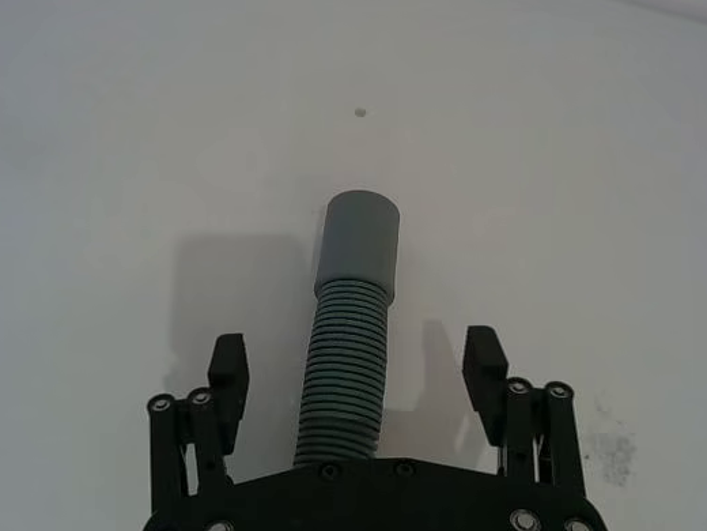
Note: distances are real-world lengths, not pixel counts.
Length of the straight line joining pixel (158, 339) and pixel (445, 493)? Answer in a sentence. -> The distance from pixel (158, 339) to pixel (445, 493) is 109 mm.
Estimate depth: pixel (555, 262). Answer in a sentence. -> Pixel (555, 262) sits 203 mm from the camera.
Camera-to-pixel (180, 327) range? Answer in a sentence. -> By my estimate, pixel (180, 327) is 177 mm from the camera.
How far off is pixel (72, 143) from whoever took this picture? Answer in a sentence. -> The distance from the camera to pixel (72, 143) is 208 mm.
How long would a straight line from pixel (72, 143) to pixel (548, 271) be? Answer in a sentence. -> As the crow flies, pixel (72, 143) to pixel (548, 271) is 190 mm.
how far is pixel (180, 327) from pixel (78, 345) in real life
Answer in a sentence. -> The segment joining pixel (78, 345) and pixel (180, 327) has a length of 33 mm.
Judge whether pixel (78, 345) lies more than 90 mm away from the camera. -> yes
